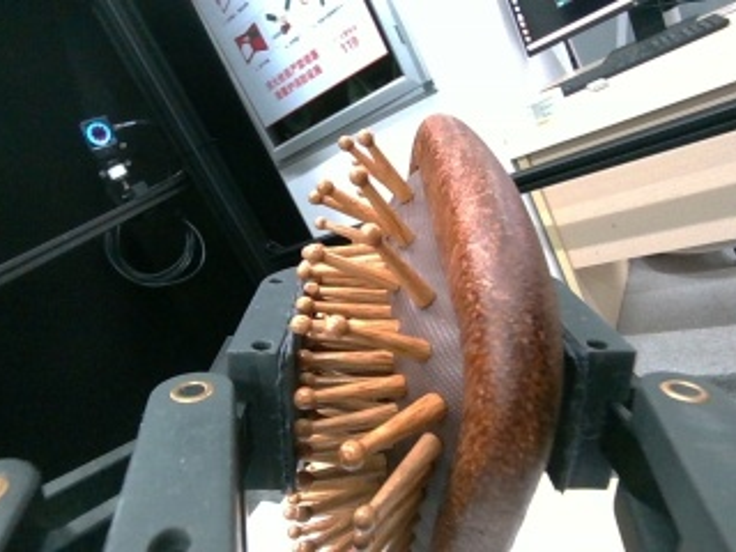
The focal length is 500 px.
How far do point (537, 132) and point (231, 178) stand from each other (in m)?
0.823

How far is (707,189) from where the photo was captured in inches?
44.01

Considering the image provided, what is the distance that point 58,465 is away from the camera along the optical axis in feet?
3.763

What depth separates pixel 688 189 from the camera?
3.719ft

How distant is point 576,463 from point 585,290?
146.4 centimetres

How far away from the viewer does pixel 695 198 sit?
1137mm

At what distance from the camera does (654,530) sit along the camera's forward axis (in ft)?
0.229

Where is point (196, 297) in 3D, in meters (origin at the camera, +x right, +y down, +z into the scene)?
(-0.494, 0.063, 1.435)

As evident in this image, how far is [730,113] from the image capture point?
0.759 metres

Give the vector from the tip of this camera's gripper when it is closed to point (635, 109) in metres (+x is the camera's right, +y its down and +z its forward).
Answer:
(0.542, -0.349, 0.913)

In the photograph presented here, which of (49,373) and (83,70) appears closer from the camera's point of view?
(49,373)

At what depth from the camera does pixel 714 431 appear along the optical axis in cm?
6.5

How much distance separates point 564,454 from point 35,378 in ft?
4.379

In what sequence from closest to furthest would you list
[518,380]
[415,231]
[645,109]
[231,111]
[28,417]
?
[518,380] → [415,231] → [645,109] → [28,417] → [231,111]

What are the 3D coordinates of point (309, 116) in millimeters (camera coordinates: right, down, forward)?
(-174, -474, 1477)

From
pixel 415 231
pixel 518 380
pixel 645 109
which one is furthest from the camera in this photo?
pixel 645 109

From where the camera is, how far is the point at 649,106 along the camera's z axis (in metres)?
0.990

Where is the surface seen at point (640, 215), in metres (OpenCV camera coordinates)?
(0.660, -0.148, 1.214)

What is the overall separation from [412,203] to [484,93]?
1.216 m

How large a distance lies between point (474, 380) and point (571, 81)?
148.1 cm

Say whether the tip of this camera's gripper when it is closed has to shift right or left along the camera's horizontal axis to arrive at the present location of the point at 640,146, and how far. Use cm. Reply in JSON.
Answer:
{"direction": "right", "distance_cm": 45.3}

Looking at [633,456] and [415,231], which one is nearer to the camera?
[633,456]

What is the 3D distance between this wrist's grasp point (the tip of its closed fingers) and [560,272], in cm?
137.1

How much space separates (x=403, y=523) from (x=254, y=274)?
4.716 ft

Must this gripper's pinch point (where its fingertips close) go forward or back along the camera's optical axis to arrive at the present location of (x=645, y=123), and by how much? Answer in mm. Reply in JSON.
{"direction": "forward", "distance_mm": 922}

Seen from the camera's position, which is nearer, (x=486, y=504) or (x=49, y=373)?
(x=486, y=504)

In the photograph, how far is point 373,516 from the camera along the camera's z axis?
0.252 ft
